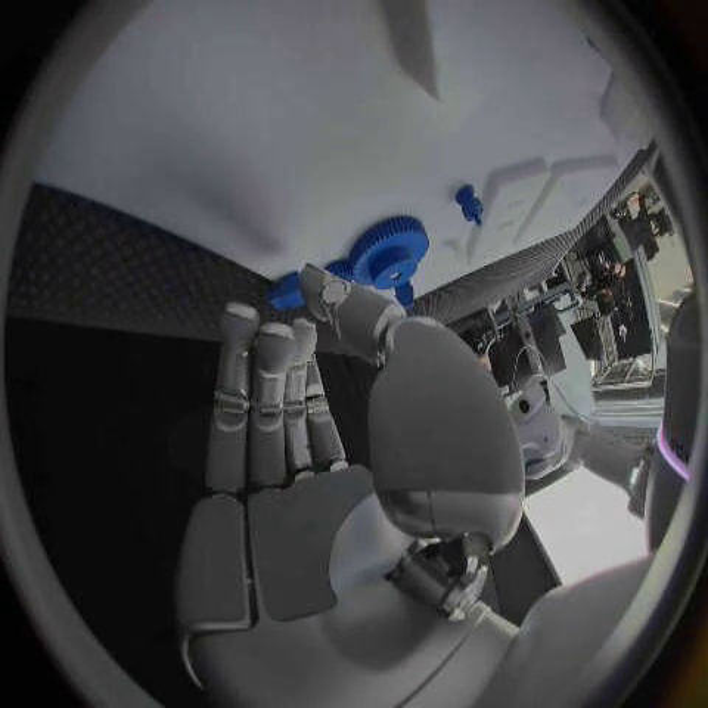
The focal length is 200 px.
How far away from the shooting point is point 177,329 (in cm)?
14.2

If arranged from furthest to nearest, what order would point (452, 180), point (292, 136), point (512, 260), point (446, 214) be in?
1. point (512, 260)
2. point (446, 214)
3. point (452, 180)
4. point (292, 136)

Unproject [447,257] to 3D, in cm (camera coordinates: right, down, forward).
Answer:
(10.5, -8.1, 18.6)

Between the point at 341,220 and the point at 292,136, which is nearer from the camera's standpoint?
the point at 292,136

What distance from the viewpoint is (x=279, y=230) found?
0.323 feet

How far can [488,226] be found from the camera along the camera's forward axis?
0.13 metres

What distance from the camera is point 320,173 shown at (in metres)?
0.08

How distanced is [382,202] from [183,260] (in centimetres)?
12.0

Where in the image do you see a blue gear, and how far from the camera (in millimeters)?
[388, 251], 126 millimeters

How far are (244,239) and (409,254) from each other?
10.4cm

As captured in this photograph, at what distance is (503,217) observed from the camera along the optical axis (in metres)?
0.12

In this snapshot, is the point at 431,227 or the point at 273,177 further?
the point at 431,227

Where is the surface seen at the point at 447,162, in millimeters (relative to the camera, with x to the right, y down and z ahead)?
(54, -83, 82)

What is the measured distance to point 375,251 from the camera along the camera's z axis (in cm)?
12.4

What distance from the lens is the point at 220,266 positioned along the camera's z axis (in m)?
0.11

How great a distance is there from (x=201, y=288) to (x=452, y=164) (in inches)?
6.71

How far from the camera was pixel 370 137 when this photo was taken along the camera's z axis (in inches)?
2.57

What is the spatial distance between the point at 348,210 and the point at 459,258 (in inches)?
6.31
